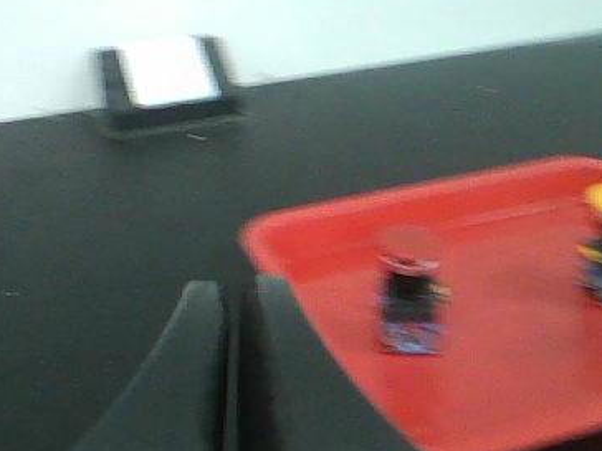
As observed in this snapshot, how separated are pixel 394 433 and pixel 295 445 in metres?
0.010

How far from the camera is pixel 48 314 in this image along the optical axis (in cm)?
58.4

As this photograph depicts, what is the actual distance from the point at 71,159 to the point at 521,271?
17.35 inches

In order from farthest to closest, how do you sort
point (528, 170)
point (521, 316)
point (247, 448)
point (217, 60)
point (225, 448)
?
point (217, 60) → point (528, 170) → point (521, 316) → point (225, 448) → point (247, 448)

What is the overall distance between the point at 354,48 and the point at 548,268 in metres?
0.470

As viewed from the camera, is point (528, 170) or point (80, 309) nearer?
point (80, 309)

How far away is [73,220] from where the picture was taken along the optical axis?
2.292 feet

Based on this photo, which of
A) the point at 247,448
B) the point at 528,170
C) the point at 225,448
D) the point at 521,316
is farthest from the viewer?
the point at 528,170

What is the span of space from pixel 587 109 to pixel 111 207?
51.0cm

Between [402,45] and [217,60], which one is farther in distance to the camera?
[402,45]

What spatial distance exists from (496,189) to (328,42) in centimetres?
38.1

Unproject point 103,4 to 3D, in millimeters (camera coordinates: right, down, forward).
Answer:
(-217, -244, 870)

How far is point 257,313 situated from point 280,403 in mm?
21

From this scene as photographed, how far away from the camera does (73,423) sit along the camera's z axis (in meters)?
0.492

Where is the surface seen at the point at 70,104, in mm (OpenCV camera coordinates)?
(-264, -137, 912)

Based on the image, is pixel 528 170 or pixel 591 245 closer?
pixel 591 245

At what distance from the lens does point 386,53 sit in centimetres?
102.6

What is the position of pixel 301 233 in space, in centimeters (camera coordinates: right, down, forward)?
(0.1, 0.6, 63.3)

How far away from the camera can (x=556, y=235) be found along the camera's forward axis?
2.177ft

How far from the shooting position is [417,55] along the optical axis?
1.044 meters

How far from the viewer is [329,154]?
0.803 metres

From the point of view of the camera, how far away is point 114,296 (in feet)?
1.974

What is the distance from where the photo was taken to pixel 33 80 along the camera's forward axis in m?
0.883
